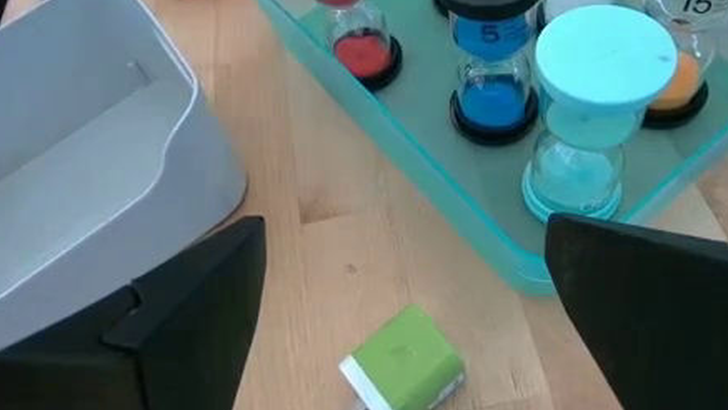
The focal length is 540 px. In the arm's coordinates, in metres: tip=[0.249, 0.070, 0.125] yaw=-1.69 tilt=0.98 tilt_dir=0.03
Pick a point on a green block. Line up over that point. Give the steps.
Green block: pixel (402, 370)
Spot straight below the gripper: (458, 366)
Error right in the picture: about -0.021 m
Error up in the picture: about -0.002 m
Picture right, in the arm's axes = (cos(yaw), sin(yaw)) = (cos(-1.69), sin(-1.69)) = (-0.119, -0.993)
Picture up, in the arm's axes = (-sin(yaw), cos(yaw)) = (0.993, -0.119)
Move = error right * picture right + error up * picture up = -0.021 * (-0.119, -0.993) + (-0.002) * (0.993, -0.119) = (0.001, 0.021) m
Goal = tip + move = (0.249, 0.070) + (0.001, 0.021) = (0.250, 0.091) m
Distance to move = sqrt(0.001^2 + 0.021^2) = 0.021 m
Lined up before moving (within 0.02 m)? 0.021 >= 0.02, so no
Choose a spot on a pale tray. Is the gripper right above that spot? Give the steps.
Pale tray: pixel (17, 167)
Spot straight below the gripper: (458, 366)
Error right in the picture: about -0.264 m
Error up in the picture: about 0.134 m
Picture right, in the arm's axes = (cos(yaw), sin(yaw)) = (cos(-1.69), sin(-1.69)) = (-0.119, -0.993)
Picture up, in the arm's axes = (-sin(yaw), cos(yaw)) = (0.993, -0.119)
Move = error right * picture right + error up * picture up = -0.264 * (-0.119, -0.993) + 0.134 * (0.993, -0.119) = (0.164, 0.246) m
Goal = tip + move = (0.249, 0.070) + (0.164, 0.246) = (0.413, 0.316) m
Distance to move = sqrt(0.164^2 + 0.246^2) = 0.296 m
Lined up (within 0.02 m)? 0.296 >= 0.02, so no
